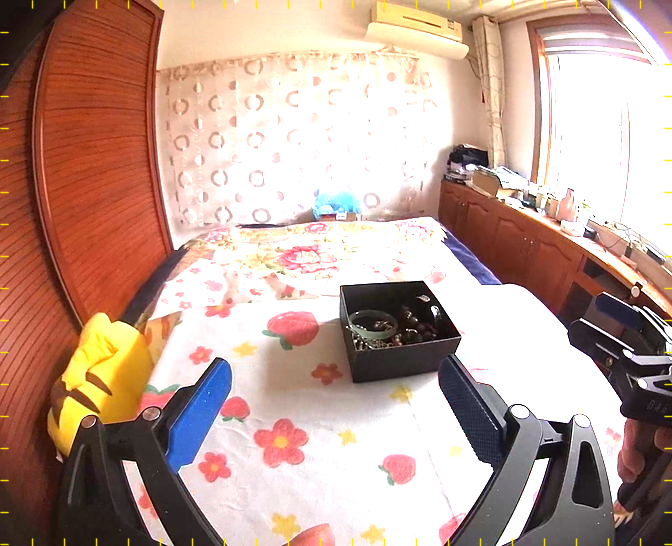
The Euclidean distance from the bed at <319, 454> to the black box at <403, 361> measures 0.13 m.
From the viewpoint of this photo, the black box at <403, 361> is 0.27 m away.
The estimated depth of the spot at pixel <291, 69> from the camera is 1.45 m.
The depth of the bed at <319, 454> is 0.21 m.
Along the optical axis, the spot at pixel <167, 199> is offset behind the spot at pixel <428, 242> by 0.48 m.
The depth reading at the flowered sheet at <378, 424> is 0.24 m.
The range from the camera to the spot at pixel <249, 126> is 1.64 m.
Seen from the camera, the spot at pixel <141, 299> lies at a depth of 0.76 m.
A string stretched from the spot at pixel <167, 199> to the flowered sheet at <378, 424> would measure 2.33 m.
